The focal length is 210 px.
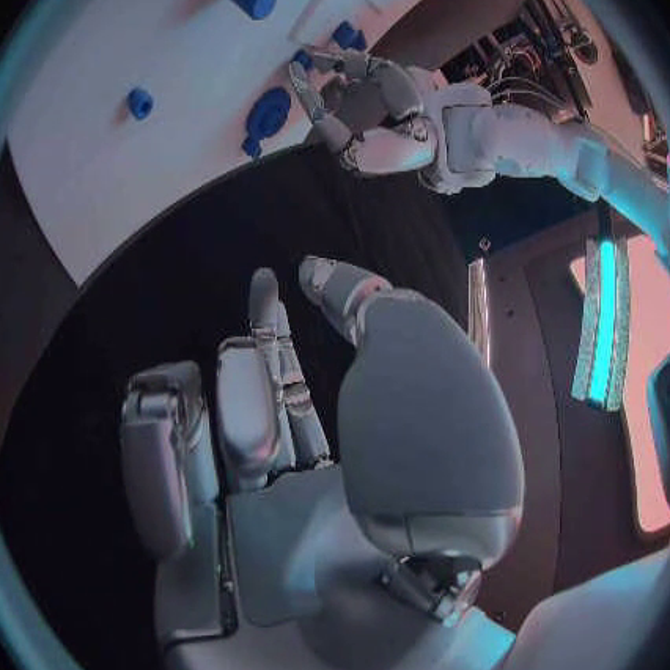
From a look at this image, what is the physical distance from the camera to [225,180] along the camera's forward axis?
24.7 cm

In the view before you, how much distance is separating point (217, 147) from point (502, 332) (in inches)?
106.24

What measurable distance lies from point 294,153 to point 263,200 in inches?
5.27

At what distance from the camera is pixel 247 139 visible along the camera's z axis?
0.209m

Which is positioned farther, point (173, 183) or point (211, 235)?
point (211, 235)

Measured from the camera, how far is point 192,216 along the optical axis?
0.217 m

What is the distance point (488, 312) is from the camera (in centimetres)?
219.1

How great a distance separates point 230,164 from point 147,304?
18.0 cm

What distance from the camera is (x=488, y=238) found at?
7.667 ft

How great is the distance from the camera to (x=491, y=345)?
2010mm

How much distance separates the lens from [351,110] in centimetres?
37.6

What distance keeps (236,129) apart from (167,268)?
15.1 centimetres

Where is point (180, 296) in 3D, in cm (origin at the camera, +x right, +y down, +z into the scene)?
(-18.4, -3.8, 21.0)

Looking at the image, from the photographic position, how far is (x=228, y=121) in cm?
16.4

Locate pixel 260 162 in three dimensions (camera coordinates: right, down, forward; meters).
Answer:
(-0.122, -0.228, 0.293)

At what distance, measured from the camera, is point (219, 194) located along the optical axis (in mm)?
243

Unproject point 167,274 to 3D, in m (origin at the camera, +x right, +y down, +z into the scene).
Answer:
(-0.195, -0.058, 0.197)

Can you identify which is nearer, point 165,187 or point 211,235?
point 165,187

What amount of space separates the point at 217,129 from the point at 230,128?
20 millimetres

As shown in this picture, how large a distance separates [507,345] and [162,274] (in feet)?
8.775
